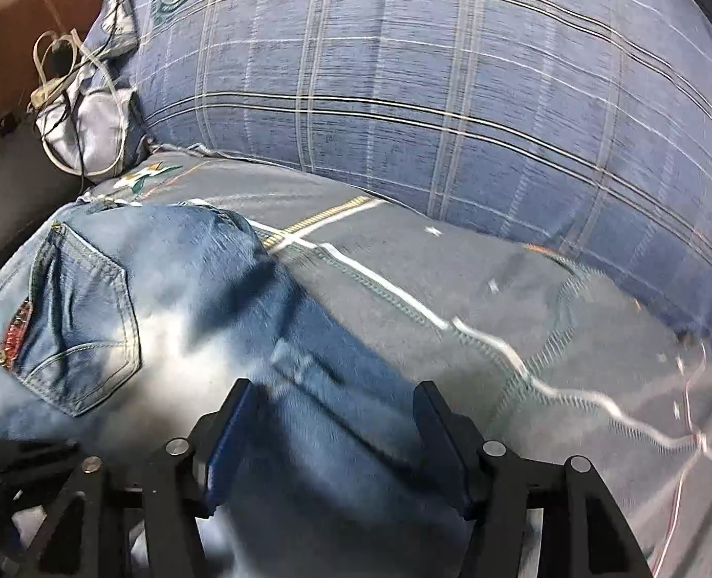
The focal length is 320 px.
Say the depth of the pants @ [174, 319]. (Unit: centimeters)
around 17.9 centimeters
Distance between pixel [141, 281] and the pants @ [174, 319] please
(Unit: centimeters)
around 4.5 centimeters
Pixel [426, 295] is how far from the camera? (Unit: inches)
around 10.2 inches
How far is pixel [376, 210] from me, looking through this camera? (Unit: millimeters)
around 318 millimeters
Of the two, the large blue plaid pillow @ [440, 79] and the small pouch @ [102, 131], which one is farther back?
the small pouch
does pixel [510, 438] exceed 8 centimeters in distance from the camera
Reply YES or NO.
YES
